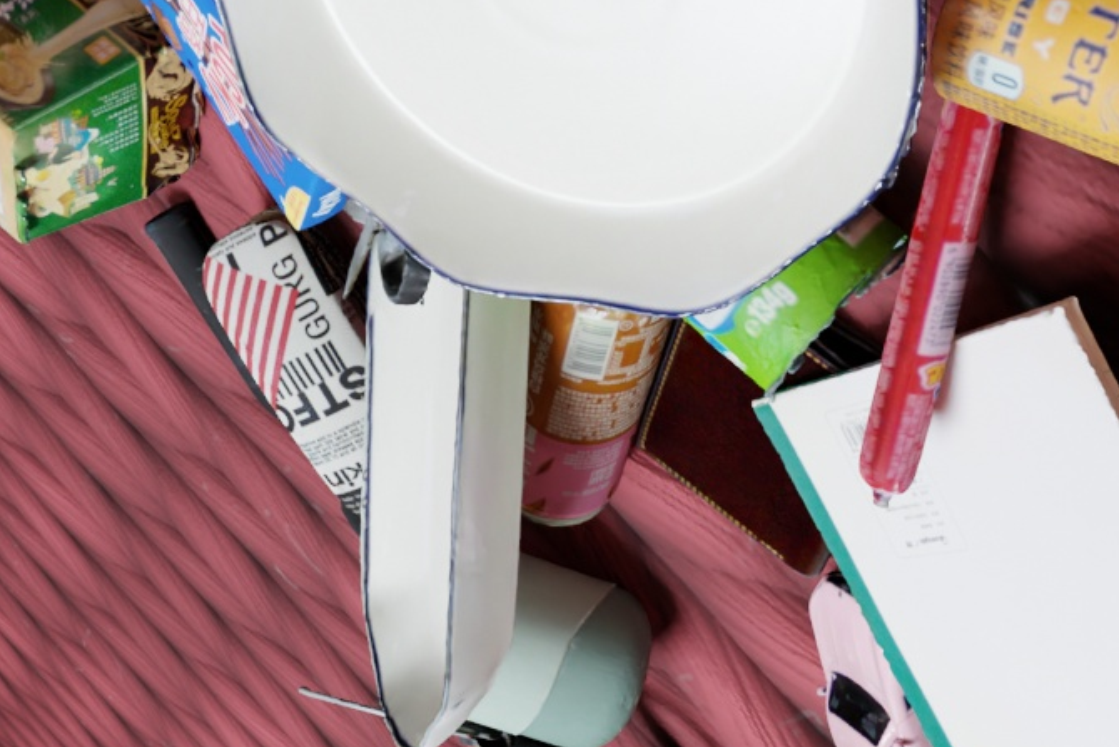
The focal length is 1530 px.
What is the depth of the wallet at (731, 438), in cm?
59.1
